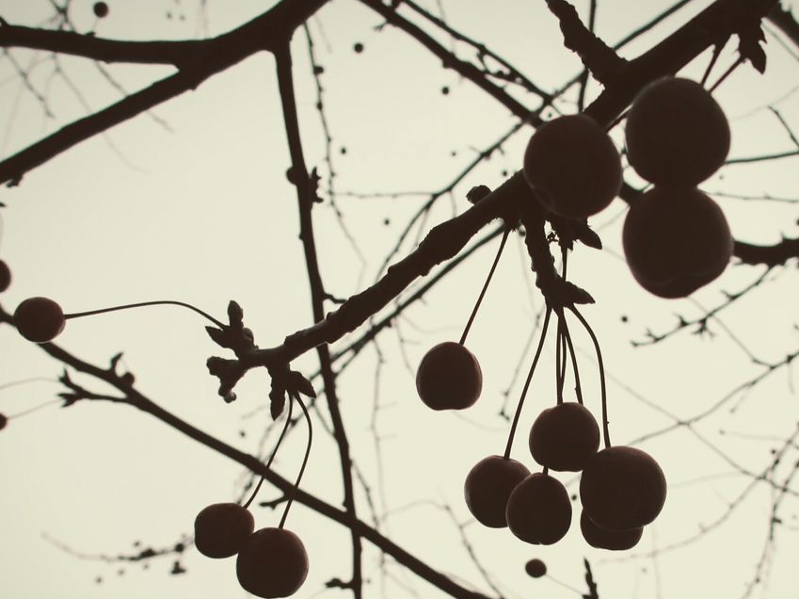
<question>how far the small berry at (572, 167) from the round fruit at (676, 241)</question>
<answer>1.7 centimetres</answer>
<question>Determine the distance from the surface at (698, 149) to the surface at (579, 190).</question>
<answer>1.7 centimetres</answer>
<question>The round fruit at (676, 241) — depth?</question>
<answer>11.1 centimetres</answer>
<question>I want to know how far the small berry at (572, 167) is from the camera.</question>
<answer>10.9 centimetres</answer>
<question>how far away is the surface at (572, 181) from the surface at (583, 140)</question>
<answer>0.6 centimetres</answer>
<question>Tell me if the surface at (583, 140) is nearer to the camera than 6.2 centimetres. Reply YES or NO.</question>
<answer>NO</answer>
<question>20 centimetres — is the surface at (698, 149) closer than that to the camera? Reply YES or NO.</question>
<answer>YES</answer>
